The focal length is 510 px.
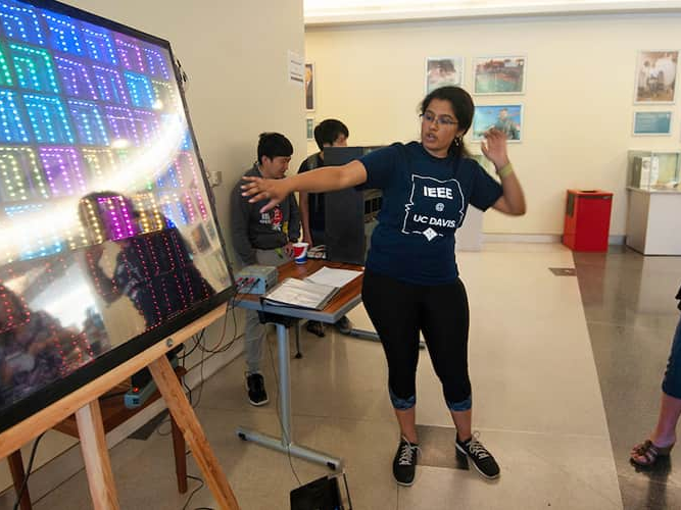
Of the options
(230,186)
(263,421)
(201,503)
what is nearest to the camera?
(201,503)

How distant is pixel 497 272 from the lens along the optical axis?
16.7ft

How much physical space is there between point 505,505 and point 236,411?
132 centimetres

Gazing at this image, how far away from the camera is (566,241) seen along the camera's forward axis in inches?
250

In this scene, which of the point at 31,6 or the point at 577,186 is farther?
the point at 577,186

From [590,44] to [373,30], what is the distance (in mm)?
2508

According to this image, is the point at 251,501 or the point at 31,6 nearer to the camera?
the point at 31,6

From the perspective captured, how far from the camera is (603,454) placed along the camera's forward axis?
7.14ft

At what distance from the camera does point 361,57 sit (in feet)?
20.8

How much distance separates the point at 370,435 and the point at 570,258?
4.12 metres

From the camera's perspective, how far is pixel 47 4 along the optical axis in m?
1.06

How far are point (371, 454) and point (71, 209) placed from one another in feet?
5.37

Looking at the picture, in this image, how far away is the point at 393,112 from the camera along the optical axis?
6425 millimetres

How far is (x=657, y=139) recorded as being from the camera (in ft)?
19.8

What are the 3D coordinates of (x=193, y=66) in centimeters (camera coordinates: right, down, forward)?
(-75, -96, 258)

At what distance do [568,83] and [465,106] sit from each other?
5.10m

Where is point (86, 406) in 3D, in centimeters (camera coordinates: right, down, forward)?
(-54, 32, 106)

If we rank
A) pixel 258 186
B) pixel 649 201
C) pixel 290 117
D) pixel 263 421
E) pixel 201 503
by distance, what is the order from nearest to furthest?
pixel 258 186, pixel 201 503, pixel 263 421, pixel 290 117, pixel 649 201

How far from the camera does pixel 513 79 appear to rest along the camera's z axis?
20.2ft

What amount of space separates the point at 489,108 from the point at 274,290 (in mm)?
5049

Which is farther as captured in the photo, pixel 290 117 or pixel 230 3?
pixel 290 117

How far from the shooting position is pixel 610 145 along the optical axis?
6.13 metres

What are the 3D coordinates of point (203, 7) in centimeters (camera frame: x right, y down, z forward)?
(-71, -129, 265)
